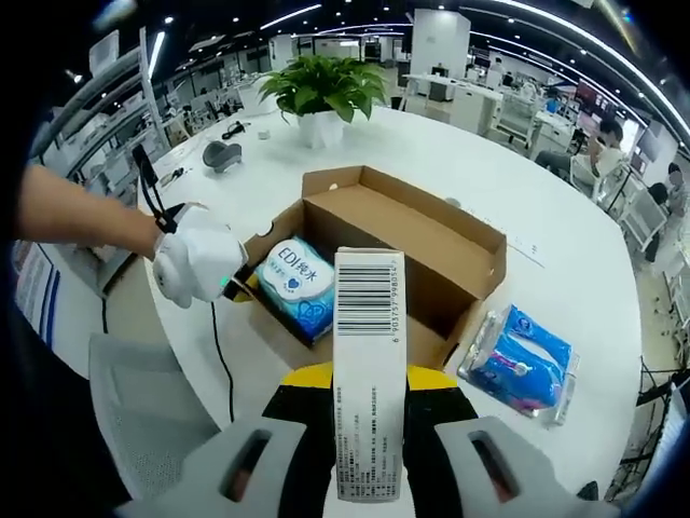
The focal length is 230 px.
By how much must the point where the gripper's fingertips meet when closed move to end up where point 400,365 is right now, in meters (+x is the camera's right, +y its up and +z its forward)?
(0.003, 0.018, -0.051)

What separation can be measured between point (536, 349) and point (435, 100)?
4.41m

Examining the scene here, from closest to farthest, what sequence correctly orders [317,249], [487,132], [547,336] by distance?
[547,336]
[317,249]
[487,132]

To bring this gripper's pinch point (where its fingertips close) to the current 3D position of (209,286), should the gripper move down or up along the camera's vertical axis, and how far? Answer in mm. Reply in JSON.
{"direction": "up", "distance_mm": 37}

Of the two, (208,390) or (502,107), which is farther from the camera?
(502,107)

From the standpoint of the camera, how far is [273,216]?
17.59 inches

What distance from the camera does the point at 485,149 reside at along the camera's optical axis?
67.6cm

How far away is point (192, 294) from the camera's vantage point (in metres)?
0.15

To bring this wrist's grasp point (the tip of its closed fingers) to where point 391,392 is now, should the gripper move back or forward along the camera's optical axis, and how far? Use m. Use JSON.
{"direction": "back", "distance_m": 0.054}

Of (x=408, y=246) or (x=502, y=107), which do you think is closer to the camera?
(x=408, y=246)

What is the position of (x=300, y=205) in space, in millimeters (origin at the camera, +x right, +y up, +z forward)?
(-94, 88, 328)

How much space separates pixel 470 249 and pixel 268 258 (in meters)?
0.30

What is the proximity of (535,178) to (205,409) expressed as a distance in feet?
3.38

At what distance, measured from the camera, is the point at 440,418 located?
6.1cm

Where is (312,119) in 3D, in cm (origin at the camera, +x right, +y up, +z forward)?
(-14.5, 41.6, 55.0)

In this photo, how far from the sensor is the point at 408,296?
305 millimetres

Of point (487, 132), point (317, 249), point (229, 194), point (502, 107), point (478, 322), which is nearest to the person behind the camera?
point (478, 322)

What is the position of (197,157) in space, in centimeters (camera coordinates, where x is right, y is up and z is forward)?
(-73.5, 47.6, 73.5)

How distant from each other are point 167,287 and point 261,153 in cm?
68.9

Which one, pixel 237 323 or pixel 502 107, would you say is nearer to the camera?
pixel 237 323

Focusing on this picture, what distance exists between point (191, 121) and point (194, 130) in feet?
0.91

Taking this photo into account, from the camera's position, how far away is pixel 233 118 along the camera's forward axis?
111.1 centimetres

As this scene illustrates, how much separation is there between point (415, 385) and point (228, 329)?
12.51 inches

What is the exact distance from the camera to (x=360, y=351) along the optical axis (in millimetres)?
78

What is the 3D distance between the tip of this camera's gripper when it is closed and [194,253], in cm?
15.1

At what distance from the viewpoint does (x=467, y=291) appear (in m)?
0.23

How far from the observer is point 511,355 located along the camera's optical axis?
20.7 centimetres
